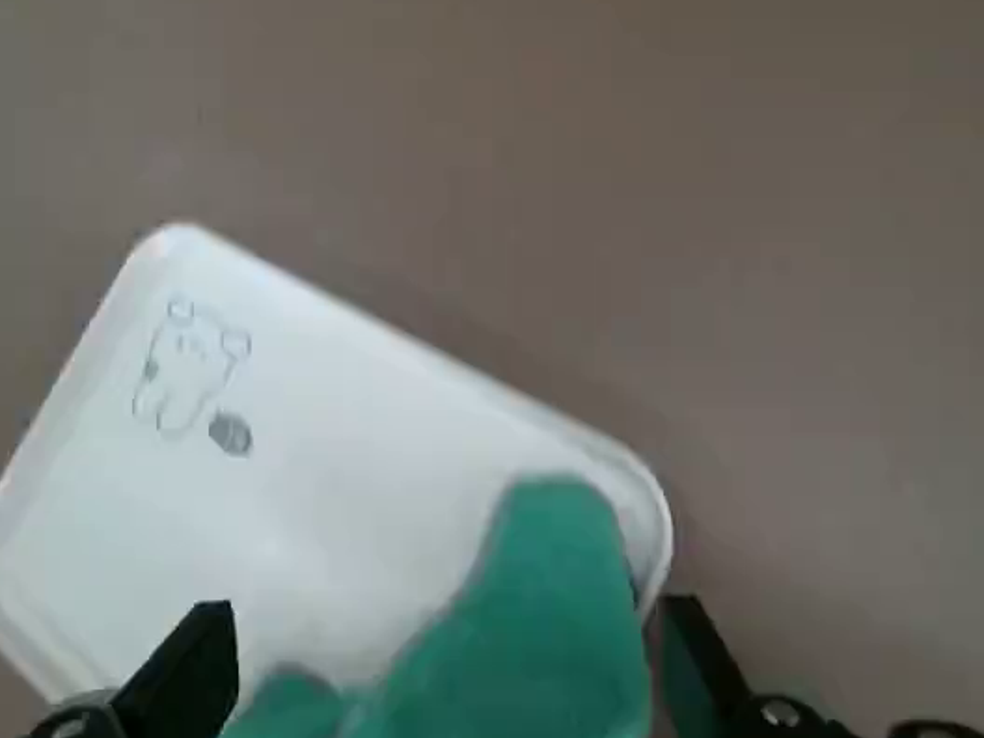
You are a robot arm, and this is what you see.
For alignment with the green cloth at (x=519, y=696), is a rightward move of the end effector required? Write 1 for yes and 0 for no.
1

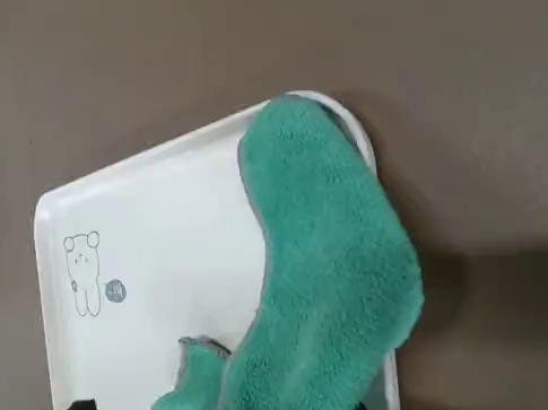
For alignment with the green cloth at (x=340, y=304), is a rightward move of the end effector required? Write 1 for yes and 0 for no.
1

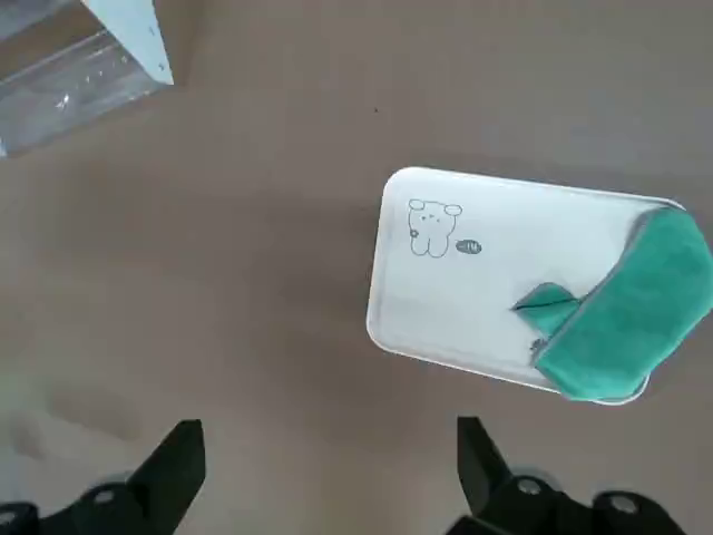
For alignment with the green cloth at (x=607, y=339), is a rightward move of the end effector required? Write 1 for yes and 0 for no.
1

